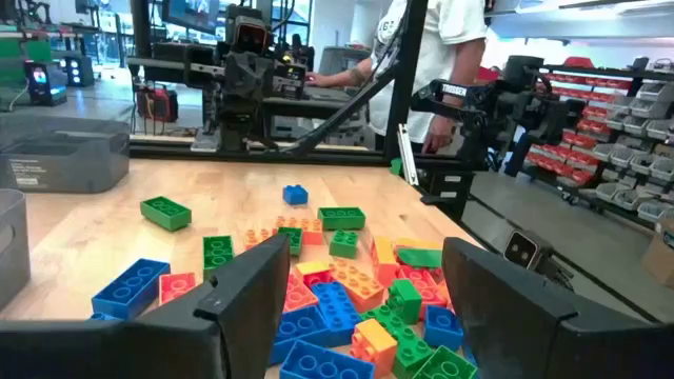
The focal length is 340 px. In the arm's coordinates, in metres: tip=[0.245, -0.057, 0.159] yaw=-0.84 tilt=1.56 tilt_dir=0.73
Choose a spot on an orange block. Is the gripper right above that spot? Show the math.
Orange block: at (373, 342)
Spot straight below the gripper: below the image
Offset right in the image ≈ 0.031 m
Offset up in the image ≈ 0.112 m
Image right, in the arm's axes = (cos(yaw), sin(yaw)) = (cos(-0.84), sin(-0.84)) = (0.667, -0.745)
Image up, in the arm's axes = (-sin(yaw), cos(yaw)) = (0.745, 0.667)
Move = offset right × image right + offset up × image up = 0.031 × (0.667, -0.745) + 0.112 × (0.745, 0.667) = (0.104, 0.052) m
New position = tip + move = (0.245, -0.057) + (0.104, 0.052) = (0.349, -0.005) m
Length of the move = √(0.104² + 0.052²) = 0.116 m
Lined up (within 0.02 m)? 0.116 ≥ 0.02, so no
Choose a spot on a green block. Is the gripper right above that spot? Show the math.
Green block: at (164, 212)
Spot straight below the gripper: below the image
Offset right in the image ≈ -0.224 m
Offset up in the image ≈ 0.306 m
Image right, in the arm's axes = (cos(yaw), sin(yaw)) = (cos(-0.84), sin(-0.84)) = (0.667, -0.745)
Image up, in the arm's axes = (-sin(yaw), cos(yaw)) = (0.745, 0.667)
Move = offset right × image right + offset up × image up = -0.224 × (0.667, -0.745) + 0.306 × (0.745, 0.667) = (0.079, 0.371) m
New position = tip + move = (0.245, -0.057) + (0.079, 0.371) = (0.324, 0.314) m
Length of the move = √(0.079² + 0.371²) = 0.379 m
Lined up (within 0.02 m)? 0.379 ≥ 0.02, so no
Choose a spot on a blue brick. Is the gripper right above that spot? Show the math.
Blue brick: at (130, 294)
Spot straight below the gripper: below the image
Offset right in the image ≈ -0.180 m
Offset up in the image ≈ 0.151 m
Image right, in the arm's axes = (cos(yaw), sin(yaw)) = (cos(-0.84), sin(-0.84)) = (0.667, -0.745)
Image up, in the arm's axes = (-sin(yaw), cos(yaw)) = (0.745, 0.667)
Move = offset right × image right + offset up × image up = -0.180 × (0.667, -0.745) + 0.151 × (0.745, 0.667) = (-0.008, 0.235) m
New position = tip + move = (0.245, -0.057) + (-0.008, 0.235) = (0.237, 0.178) m
Length of the move = √((-0.008)² + 0.235²) = 0.235 m
Lined up (within 0.02 m)? 0.235 ≥ 0.02, so no
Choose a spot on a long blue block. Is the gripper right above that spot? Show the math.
Long blue block: at (340, 315)
Spot straight below the gripper: below the image
Offset right in the image ≈ 0.006 m
Offset up in the image ≈ 0.150 m
Image right, in the arm's axes = (cos(yaw), sin(yaw)) = (cos(-0.84), sin(-0.84)) = (0.667, -0.745)
Image up, in the arm's axes = (-sin(yaw), cos(yaw)) = (0.745, 0.667)
Move = offset right × image right + offset up × image up = 0.006 × (0.667, -0.745) + 0.150 × (0.745, 0.667) = (0.116, 0.096) m
New position = tip + move = (0.245, -0.057) + (0.116, 0.096) = (0.361, 0.039) m
Length of the move = √(0.116² + 0.096²) = 0.151 m
Lined up (within 0.02 m)? 0.151 ≥ 0.02, so no
